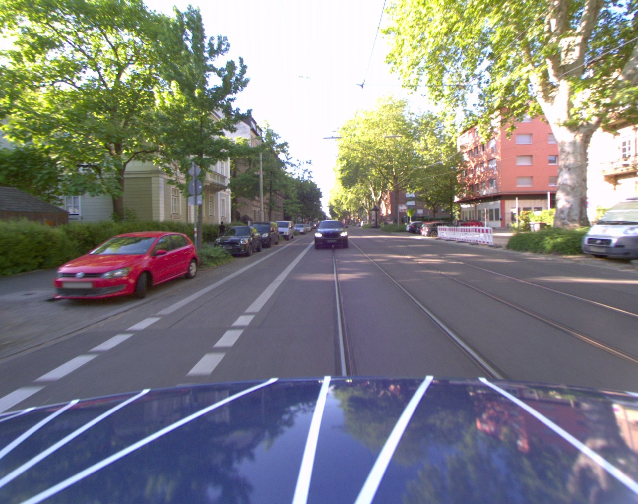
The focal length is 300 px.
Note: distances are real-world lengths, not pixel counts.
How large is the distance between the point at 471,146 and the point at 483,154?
447 cm

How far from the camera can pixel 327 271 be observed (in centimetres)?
1063

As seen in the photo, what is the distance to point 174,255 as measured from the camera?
8321 mm

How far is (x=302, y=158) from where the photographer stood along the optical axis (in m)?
55.9

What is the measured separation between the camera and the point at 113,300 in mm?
6263

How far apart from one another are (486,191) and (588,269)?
34.6 m

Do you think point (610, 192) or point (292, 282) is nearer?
point (292, 282)

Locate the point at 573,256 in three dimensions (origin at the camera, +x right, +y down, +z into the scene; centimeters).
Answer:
(999, 16, 1163)

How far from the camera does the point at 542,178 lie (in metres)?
37.9

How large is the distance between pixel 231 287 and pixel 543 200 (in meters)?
45.1

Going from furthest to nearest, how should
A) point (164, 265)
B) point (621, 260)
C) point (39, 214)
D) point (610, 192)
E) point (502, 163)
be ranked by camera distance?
point (502, 163) → point (610, 192) → point (39, 214) → point (621, 260) → point (164, 265)

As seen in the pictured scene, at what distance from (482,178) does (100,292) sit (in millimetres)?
47779

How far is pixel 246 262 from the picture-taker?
14.2 meters

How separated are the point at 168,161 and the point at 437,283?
15758 mm

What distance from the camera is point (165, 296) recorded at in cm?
771

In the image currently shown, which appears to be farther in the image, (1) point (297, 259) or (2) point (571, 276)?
(1) point (297, 259)

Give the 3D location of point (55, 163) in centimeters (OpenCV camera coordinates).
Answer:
(-1136, -383, 1309)

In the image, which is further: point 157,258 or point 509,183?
point 509,183

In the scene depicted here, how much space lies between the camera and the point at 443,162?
36.6m

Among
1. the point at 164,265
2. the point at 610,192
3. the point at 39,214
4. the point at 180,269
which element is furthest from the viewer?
the point at 610,192

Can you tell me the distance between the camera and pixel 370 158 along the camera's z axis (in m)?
47.2

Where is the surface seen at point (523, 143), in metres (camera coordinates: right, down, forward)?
(26.71, -14.20, 37.59)

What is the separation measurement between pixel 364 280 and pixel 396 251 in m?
8.38
